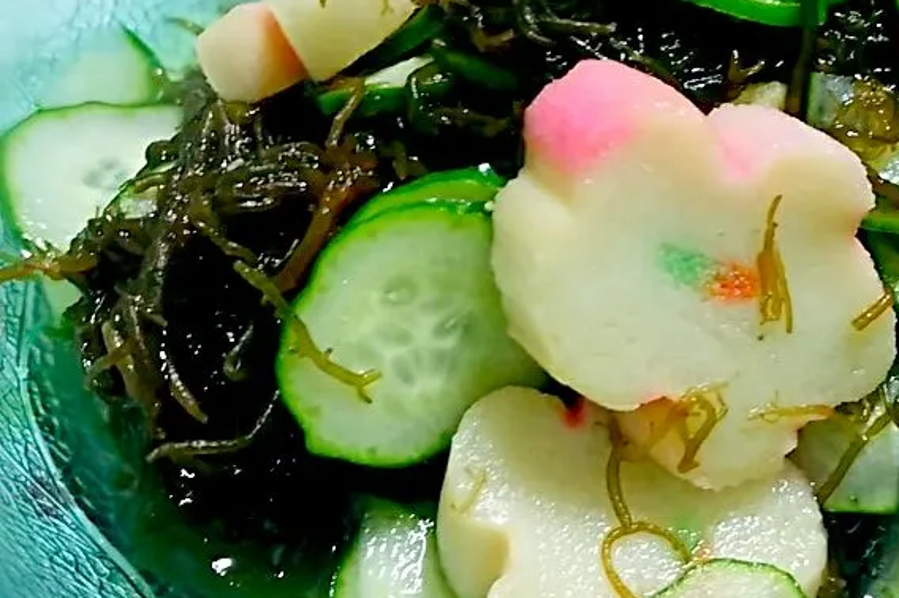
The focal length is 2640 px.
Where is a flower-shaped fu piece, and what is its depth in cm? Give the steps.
Position in the image: (692, 271)
Endpoints: (534, 105), (825, 413)
Size in the image = sqrt((825 - 534)^2 + (413 - 105)^2) = 424 px
True size: about 3.8 cm
Depth = focal length * true size / size in the image = 2640 * 3.8 / 424 = 23.7 cm
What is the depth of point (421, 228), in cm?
24.3
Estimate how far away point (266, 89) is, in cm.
26.1
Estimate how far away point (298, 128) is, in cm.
26.0
